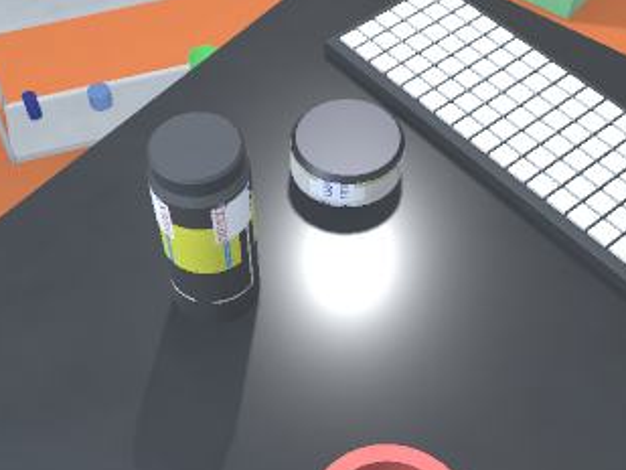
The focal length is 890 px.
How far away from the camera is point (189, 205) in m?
0.497

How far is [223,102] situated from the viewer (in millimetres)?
732

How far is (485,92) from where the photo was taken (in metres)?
0.714

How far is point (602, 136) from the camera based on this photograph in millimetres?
684

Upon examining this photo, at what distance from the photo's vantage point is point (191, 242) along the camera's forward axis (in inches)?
20.57

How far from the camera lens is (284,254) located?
0.637 meters

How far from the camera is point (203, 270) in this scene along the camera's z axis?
0.544 meters

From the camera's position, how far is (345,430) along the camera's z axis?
1.813ft

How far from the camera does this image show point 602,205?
643mm
